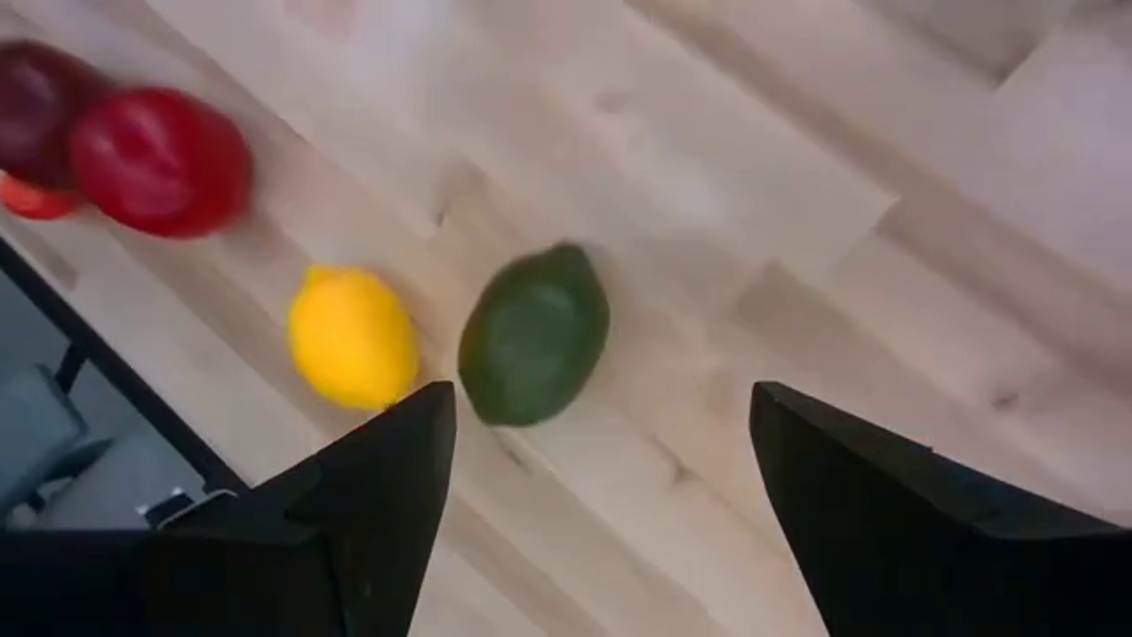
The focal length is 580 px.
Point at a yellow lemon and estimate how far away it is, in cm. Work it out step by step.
Location: (347, 319)
Edge pixels: (353, 269), (353, 406)
Span in pixels = 406 - 269 = 137 px
Real span ~ 5.9 cm
Distance = focal length * real span / span in pixels = 580 * 5.9 / 137 = 25.0 cm
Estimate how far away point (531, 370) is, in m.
0.21
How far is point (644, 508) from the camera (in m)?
0.25
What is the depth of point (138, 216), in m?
0.25
